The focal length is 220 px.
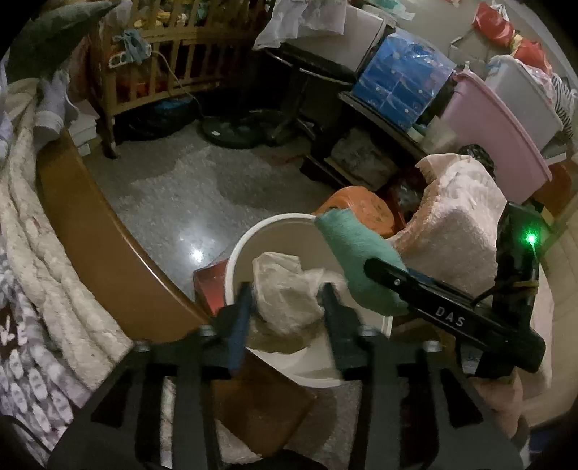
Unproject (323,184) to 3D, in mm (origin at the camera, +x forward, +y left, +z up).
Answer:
(1054, -182, 252)

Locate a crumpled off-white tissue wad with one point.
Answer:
(285, 289)

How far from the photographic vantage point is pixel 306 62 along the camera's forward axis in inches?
28.49

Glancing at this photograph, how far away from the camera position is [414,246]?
0.408 metres

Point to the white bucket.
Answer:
(274, 225)

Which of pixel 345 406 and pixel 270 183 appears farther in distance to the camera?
pixel 270 183

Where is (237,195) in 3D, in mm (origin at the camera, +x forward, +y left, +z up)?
(841, 187, 161)

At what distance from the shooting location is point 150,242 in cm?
61.7

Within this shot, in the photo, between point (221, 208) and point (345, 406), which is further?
point (221, 208)

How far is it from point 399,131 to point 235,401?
2.864 ft

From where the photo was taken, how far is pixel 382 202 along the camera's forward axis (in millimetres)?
813

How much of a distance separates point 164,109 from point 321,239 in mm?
910

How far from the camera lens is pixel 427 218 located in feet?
1.225

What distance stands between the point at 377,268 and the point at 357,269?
0.82 inches

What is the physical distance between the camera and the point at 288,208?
895 millimetres

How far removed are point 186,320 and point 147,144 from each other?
100.5 centimetres

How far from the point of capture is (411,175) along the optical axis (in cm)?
87.4

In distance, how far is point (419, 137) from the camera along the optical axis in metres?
0.670

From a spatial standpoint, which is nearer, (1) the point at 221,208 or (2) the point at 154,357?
(2) the point at 154,357
